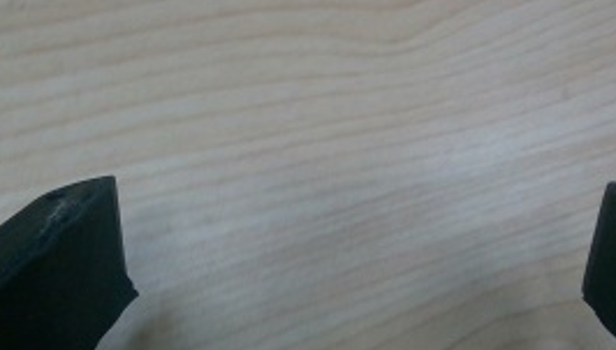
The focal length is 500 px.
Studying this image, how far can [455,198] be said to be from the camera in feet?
0.40

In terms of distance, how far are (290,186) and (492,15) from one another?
89 mm

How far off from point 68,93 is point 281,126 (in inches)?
2.30

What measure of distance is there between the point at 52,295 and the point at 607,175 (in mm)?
128

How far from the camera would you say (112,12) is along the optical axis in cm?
15.2

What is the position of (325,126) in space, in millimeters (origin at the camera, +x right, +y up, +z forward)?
(5, 13, 133)

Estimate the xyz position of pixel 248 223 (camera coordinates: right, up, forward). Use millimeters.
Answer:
(-14, -11, 117)

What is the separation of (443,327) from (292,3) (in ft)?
0.35

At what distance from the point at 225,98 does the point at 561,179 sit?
90mm

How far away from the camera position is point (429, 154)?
0.13 meters

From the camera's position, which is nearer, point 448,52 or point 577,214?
point 577,214

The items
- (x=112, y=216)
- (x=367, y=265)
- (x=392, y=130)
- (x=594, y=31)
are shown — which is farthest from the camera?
(x=594, y=31)

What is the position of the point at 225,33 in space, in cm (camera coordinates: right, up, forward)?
(-2.4, 4.2, 15.0)

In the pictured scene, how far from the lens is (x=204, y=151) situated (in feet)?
0.42

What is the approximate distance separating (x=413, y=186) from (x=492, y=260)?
0.083 ft

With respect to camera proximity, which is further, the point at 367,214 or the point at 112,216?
the point at 367,214

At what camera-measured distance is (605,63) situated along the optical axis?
14.9 centimetres

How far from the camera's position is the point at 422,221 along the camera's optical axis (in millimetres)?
119

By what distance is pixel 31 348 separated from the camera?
0.218 ft

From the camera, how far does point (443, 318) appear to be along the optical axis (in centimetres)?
10.7

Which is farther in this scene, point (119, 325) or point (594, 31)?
point (594, 31)

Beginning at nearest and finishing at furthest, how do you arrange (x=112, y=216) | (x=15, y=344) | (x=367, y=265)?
1. (x=15, y=344)
2. (x=112, y=216)
3. (x=367, y=265)

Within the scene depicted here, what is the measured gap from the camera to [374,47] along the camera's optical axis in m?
0.15
